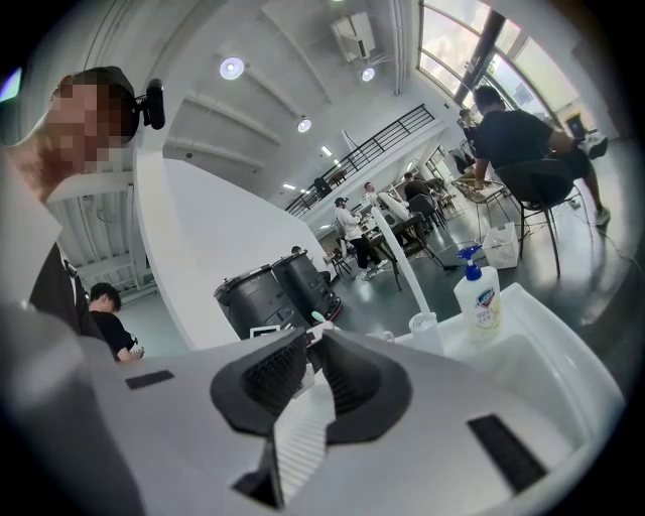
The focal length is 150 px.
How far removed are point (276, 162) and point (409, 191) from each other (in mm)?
5598

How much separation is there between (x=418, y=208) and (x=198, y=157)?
6.352 m

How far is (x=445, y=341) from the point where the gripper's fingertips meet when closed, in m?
0.340

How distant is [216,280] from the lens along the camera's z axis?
1636 millimetres

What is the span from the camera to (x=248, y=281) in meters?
1.205

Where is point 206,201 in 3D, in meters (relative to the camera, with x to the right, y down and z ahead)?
(-1.721, -0.893, 2.024)

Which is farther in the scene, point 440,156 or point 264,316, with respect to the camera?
point 440,156

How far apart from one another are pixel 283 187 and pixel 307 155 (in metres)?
1.944

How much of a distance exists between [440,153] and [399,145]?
7.818ft

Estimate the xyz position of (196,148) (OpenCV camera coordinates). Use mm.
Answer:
(-3717, -3401, 3402)

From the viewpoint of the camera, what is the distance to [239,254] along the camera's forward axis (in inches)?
81.92

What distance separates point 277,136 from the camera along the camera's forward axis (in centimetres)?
479.4

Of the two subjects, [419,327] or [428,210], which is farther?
[428,210]

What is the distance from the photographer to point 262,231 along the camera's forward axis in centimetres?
274.4

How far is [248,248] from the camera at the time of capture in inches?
89.04

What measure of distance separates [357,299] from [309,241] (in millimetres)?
2344

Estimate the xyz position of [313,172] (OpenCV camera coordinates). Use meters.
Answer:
(-0.070, -4.206, 6.986)

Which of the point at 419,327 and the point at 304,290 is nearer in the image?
the point at 419,327

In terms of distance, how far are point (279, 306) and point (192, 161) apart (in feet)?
18.880

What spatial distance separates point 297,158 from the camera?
6036 millimetres

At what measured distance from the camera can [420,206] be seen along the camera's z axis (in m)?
2.248

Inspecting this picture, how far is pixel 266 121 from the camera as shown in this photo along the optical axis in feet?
13.342

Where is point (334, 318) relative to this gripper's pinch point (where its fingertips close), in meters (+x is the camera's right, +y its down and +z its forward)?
(0.247, 0.734, 1.758)

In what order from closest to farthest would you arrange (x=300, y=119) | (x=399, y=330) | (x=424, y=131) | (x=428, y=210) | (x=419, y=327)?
(x=419, y=327), (x=399, y=330), (x=428, y=210), (x=424, y=131), (x=300, y=119)

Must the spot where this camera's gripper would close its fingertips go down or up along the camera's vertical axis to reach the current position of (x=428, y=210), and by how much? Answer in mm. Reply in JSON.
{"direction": "up", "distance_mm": 869}

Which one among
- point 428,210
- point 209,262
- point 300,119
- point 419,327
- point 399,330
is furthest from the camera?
point 300,119

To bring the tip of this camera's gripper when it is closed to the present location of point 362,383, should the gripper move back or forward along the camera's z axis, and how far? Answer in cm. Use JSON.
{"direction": "back", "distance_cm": 4.3}
